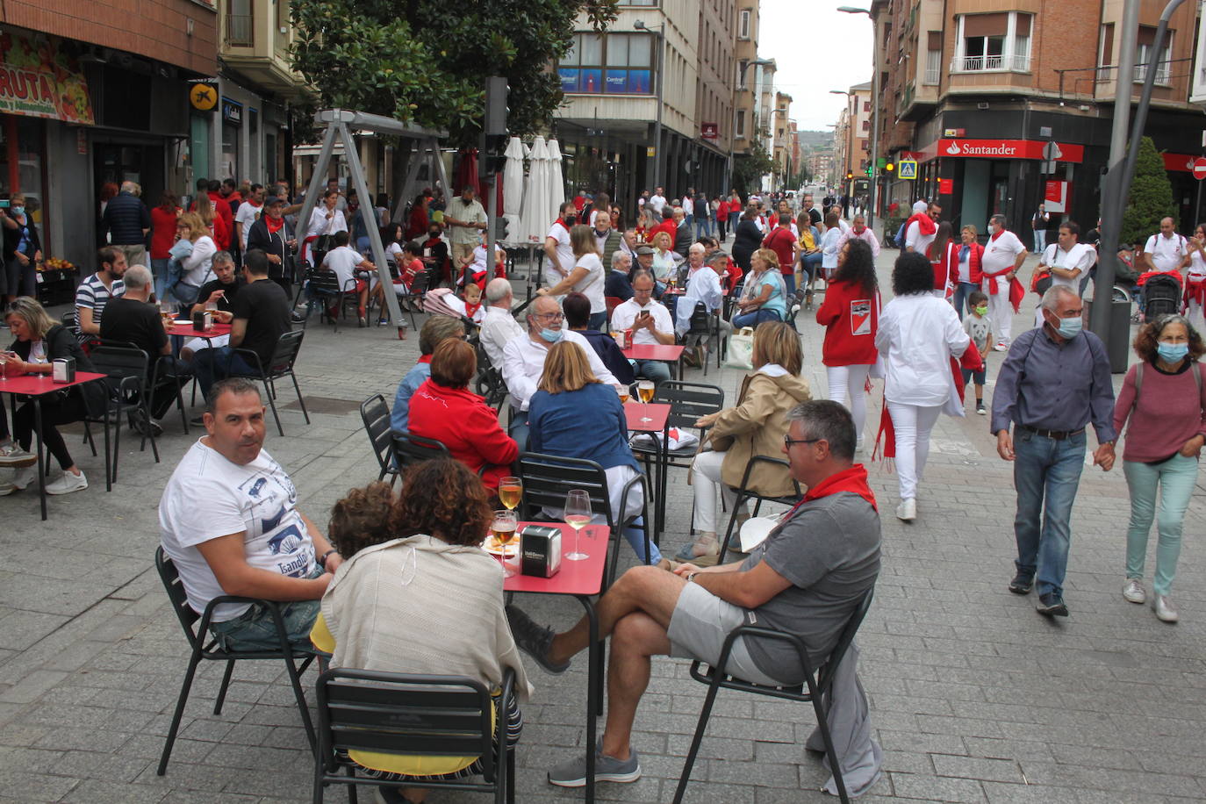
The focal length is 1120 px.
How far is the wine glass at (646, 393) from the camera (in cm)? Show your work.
Edge pixels: (646, 379), (646, 403)
Actual size: about 15.9 cm
Apparent size = 403 - 379 = 24 px
Distance = focal length * actual size / apparent size = 1120 * 15.9 / 24 = 742.0 cm
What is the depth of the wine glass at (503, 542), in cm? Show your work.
Edge pixels: (513, 510), (506, 572)
Actual size: about 23.8 cm
Apparent size = sqrt((513 - 506)^2 + (572 - 510)^2) = 62 px
Distance = focal length * actual size / apparent size = 1120 * 23.8 / 62 = 429.9 cm
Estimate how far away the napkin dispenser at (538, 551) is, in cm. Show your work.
Edge pixels: (540, 525), (540, 577)
Actual size: about 18.9 cm
Apparent size = 577 - 525 = 52 px
Distance = focal length * actual size / apparent size = 1120 * 18.9 / 52 = 407.1 cm
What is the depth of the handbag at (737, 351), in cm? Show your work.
Edge pixels: (741, 327), (740, 369)
Actual size: about 35.7 cm
Apparent size = sqrt((741 - 740)^2 + (369 - 327)^2) = 42 px
Distance = focal length * actual size / apparent size = 1120 * 35.7 / 42 = 952.0 cm
